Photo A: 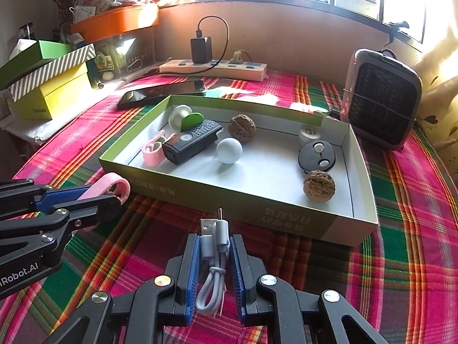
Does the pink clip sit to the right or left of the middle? left
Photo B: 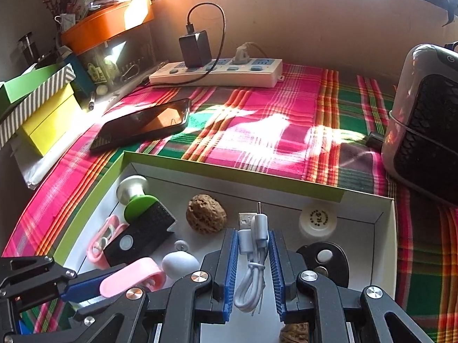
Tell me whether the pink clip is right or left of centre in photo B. left
